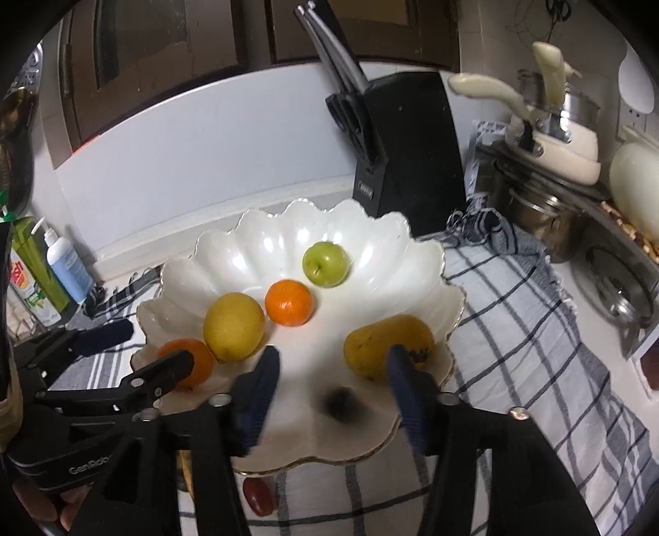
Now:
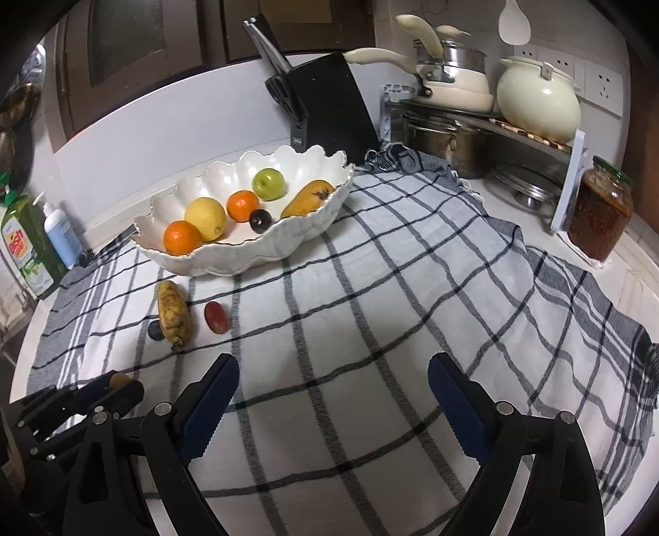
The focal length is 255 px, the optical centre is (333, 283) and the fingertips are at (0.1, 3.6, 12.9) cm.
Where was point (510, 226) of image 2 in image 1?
[602, 372]
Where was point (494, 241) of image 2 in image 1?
[583, 395]
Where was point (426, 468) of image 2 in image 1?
out of view
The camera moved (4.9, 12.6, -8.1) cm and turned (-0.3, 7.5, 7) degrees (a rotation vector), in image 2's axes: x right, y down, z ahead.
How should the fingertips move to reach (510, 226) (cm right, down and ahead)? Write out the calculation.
Same point in image 1: (602, 372)
Lens distortion: too large to triangulate
Depth by eye ≈ 25.0 cm
Right of the camera ≈ 21.7 cm
Down from the camera ≈ -7.0 cm
From the fingertips = (right, down, depth) − fingertips = (21.7, -7.0, 25.0) − (0.1, 3.6, 12.9) = (21.6, -10.6, 12.1) cm
Between the fingers? no
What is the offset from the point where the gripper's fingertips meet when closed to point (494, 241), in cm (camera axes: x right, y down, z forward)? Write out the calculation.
Same point in image 1: (583, 395)
Lens distortion: too large to triangulate
Depth by eye ≈ 24.6 cm
Right of the camera ≈ 18.5 cm
Down from the camera ≈ -4.8 cm
From the fingertips = (right, down, depth) − fingertips = (18.5, -4.8, 24.6) − (0.1, 3.6, 12.9) = (18.4, -8.4, 11.7) cm
Between the fingers? no
